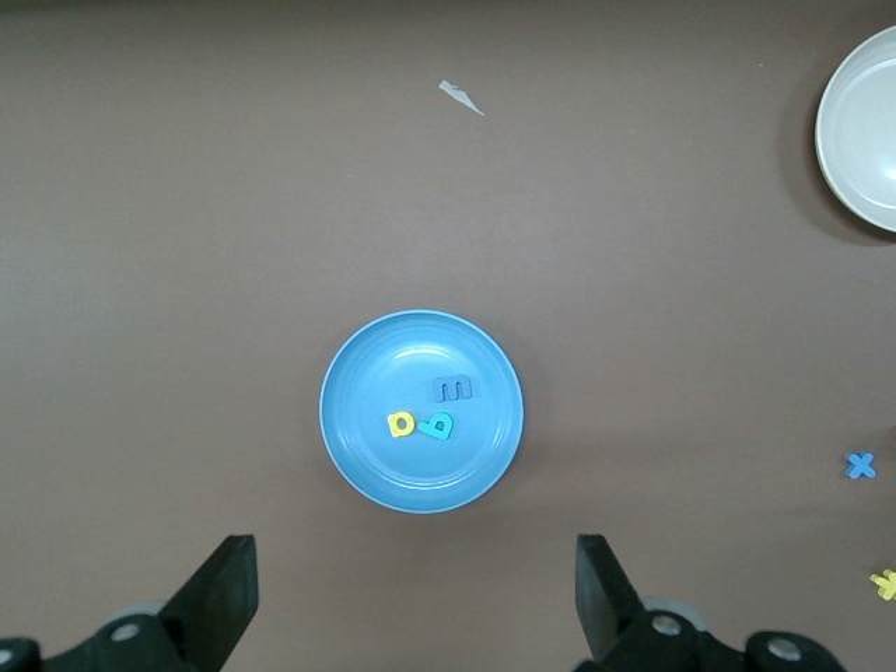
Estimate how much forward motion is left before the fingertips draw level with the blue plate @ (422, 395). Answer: ~37.8 cm.
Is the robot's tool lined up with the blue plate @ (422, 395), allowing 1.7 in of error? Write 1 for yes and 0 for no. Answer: 1
